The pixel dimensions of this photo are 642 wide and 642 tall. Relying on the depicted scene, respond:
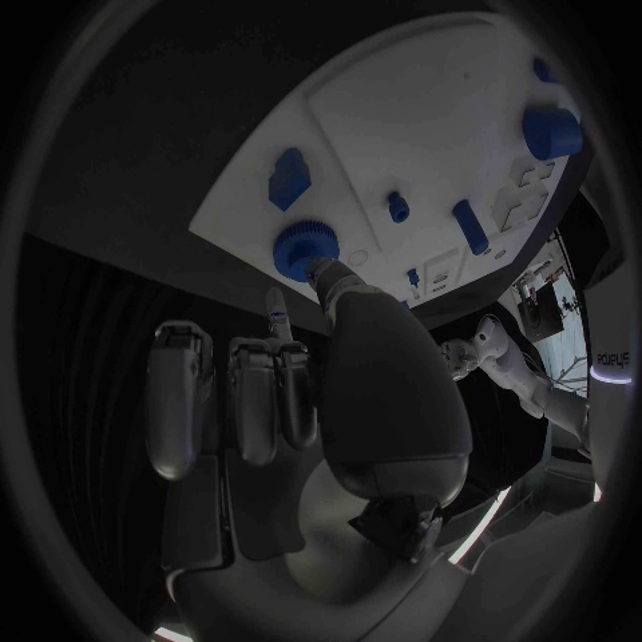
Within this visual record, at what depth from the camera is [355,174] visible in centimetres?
9.5

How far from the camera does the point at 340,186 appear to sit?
0.375ft

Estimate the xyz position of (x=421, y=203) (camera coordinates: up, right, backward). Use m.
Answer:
(0.073, 0.083, -0.116)

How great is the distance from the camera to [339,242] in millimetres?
166

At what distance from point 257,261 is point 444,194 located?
0.575 feet

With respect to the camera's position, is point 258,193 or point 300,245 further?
point 300,245

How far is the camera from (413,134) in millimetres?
72

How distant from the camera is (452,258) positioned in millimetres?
204

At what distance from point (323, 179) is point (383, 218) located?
54mm

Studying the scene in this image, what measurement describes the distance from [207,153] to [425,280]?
295mm

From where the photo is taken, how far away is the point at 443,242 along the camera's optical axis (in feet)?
0.60

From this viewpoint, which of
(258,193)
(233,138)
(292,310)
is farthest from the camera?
(292,310)

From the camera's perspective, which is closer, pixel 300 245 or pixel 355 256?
pixel 300 245

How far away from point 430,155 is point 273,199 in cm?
10.0

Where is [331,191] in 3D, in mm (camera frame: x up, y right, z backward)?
(74, 10, -118)

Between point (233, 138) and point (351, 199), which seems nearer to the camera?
point (233, 138)

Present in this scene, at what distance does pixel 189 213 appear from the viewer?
110mm

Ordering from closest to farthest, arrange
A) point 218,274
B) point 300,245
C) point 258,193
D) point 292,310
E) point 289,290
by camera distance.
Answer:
1. point 258,193
2. point 300,245
3. point 218,274
4. point 289,290
5. point 292,310

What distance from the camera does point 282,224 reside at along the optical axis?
137 mm

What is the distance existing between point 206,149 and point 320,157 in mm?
71

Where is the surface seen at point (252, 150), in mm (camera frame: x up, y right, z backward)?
(80, -38, -84)

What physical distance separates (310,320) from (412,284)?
7.52 inches

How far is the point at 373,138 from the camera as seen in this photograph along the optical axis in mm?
75
